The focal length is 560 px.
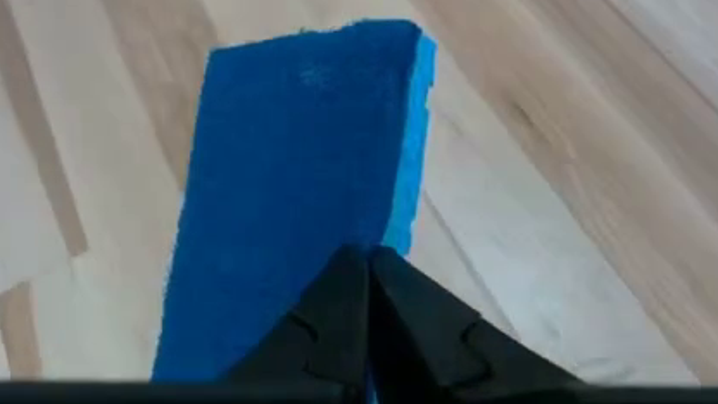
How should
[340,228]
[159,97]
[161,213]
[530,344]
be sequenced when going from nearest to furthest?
1. [340,228]
2. [530,344]
3. [161,213]
4. [159,97]

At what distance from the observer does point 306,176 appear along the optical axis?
11.9 centimetres

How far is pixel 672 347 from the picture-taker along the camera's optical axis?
20.8 centimetres

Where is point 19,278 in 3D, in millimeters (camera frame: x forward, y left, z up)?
(223, 141, -32)

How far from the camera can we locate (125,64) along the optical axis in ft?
0.854

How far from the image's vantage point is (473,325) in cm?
7.5

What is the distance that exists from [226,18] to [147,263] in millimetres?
126

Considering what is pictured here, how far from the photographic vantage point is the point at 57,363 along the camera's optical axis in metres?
0.209

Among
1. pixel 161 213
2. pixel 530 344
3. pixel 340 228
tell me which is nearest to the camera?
pixel 340 228

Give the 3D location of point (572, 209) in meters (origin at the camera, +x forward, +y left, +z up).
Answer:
(0.226, -0.083, -0.003)

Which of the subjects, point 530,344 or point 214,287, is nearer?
point 214,287

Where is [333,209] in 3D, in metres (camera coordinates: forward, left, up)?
(0.113, 0.005, -0.001)

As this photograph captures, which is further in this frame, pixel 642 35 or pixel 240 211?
pixel 642 35

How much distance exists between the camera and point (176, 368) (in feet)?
0.414

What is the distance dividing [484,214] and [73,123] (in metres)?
0.188

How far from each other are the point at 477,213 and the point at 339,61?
123 mm

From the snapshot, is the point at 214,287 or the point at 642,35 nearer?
the point at 214,287

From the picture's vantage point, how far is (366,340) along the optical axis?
0.072 meters

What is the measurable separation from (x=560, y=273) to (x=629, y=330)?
30 millimetres

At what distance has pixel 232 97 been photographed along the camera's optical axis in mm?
135

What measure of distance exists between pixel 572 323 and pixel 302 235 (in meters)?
0.135

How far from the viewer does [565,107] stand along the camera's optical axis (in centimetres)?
24.2

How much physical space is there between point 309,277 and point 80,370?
0.470 ft
